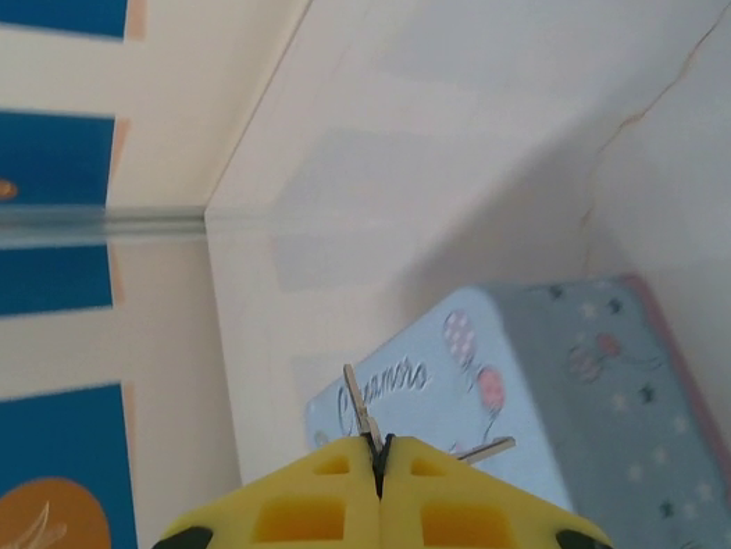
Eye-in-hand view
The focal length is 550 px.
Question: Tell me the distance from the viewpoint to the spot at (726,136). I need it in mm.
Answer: 168mm.

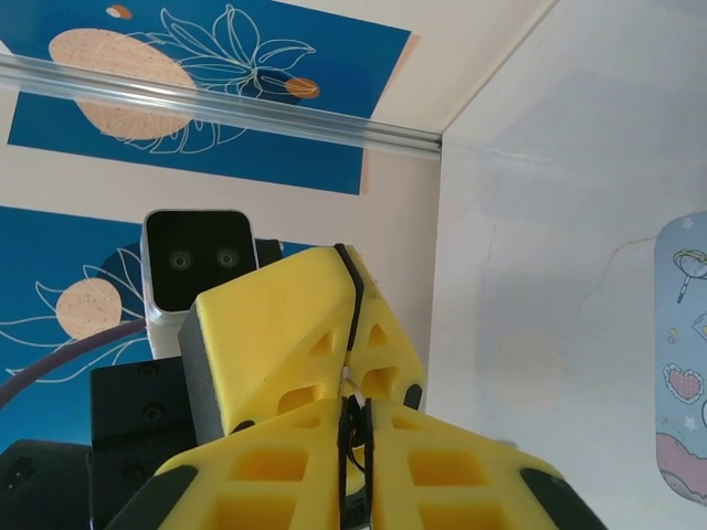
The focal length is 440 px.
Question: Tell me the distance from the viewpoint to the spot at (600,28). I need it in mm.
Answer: 398mm.

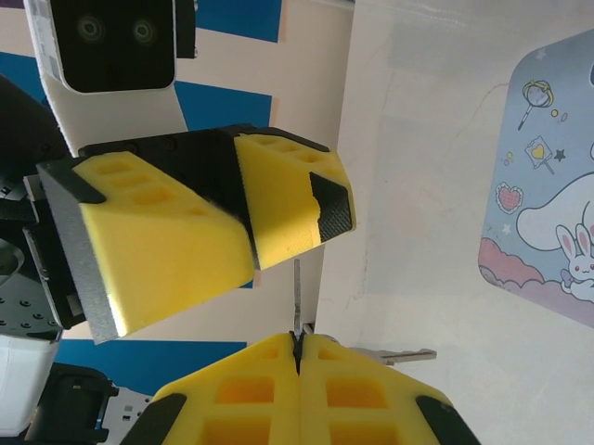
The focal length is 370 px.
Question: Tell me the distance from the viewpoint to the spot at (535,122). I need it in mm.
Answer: 185mm.

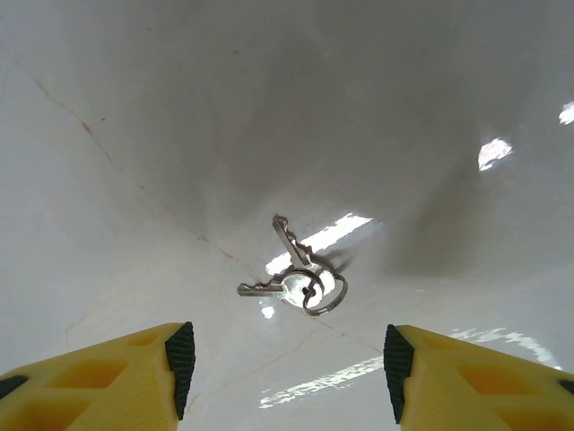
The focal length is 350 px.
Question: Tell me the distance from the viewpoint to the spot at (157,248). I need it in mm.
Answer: 122mm.

